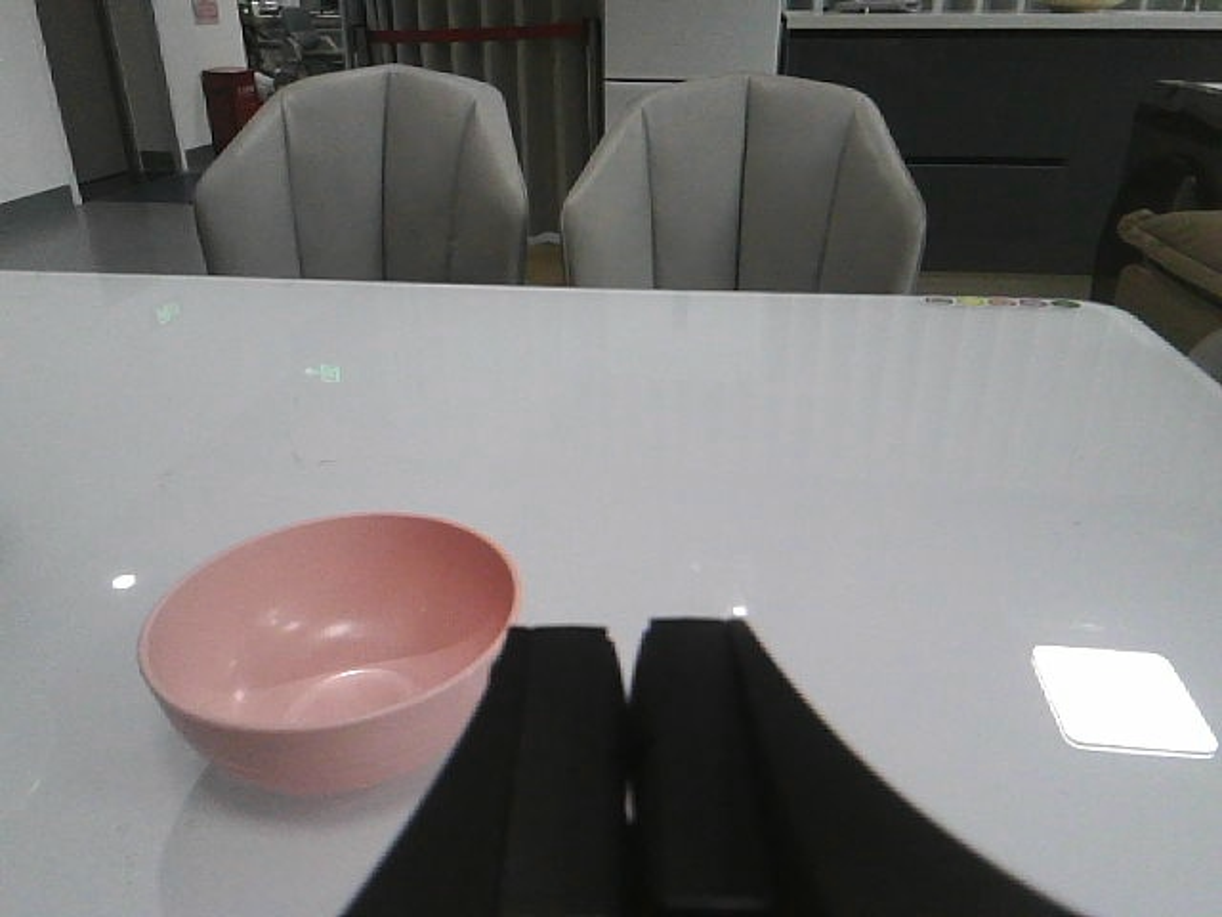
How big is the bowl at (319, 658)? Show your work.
Actual size ~ 12.3 cm
Edge pixels: (165, 708), (518, 596)
Size in the image = sqrt((518 - 165)**2 + (708 - 596)**2) = 370 px
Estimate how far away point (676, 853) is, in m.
0.078
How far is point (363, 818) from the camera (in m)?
0.323
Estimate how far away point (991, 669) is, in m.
0.395
